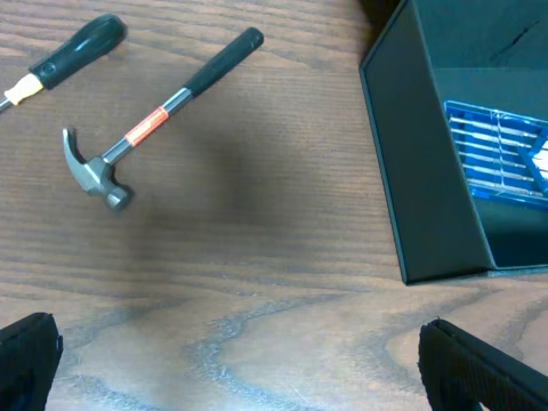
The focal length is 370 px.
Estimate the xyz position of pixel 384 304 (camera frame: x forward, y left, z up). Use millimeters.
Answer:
(260, -74, -67)

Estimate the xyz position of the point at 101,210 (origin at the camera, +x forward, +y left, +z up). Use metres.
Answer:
(0.241, 0.117, -0.003)

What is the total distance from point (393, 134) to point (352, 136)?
3.4cm

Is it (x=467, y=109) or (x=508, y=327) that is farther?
(x=467, y=109)

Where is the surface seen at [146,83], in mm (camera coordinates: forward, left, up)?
(275, 97, 93)

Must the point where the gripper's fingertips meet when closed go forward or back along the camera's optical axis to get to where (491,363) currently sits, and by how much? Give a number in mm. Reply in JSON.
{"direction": "back", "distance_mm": 21}

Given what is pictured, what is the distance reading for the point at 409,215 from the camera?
25.7cm

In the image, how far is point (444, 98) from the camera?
31.8cm

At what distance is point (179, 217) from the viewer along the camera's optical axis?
0.250m

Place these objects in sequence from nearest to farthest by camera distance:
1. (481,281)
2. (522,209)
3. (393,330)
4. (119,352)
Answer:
(119,352), (393,330), (481,281), (522,209)

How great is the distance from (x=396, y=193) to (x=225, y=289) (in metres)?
0.138

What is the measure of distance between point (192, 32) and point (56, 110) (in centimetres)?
12.3

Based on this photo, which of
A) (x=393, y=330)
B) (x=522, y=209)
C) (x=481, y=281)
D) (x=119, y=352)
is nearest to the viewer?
(x=119, y=352)

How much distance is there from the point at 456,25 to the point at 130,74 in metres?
0.243

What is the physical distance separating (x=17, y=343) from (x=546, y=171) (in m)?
0.361

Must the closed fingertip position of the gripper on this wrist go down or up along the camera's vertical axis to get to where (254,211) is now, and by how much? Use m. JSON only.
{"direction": "up", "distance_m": 0.029}

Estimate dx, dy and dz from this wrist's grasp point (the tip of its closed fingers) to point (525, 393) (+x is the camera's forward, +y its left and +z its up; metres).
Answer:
(-0.029, -0.051, 0.003)

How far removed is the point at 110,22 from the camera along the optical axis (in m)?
0.268

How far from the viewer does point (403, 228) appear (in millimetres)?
266

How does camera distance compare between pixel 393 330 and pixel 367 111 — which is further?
pixel 367 111

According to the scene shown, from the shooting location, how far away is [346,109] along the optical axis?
0.301 metres

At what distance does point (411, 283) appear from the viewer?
0.260 metres

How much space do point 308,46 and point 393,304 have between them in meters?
0.214

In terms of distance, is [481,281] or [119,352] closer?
[119,352]

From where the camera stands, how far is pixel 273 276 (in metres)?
0.251

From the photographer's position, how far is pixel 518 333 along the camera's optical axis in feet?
0.894

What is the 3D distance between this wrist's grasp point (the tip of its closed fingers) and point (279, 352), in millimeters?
155
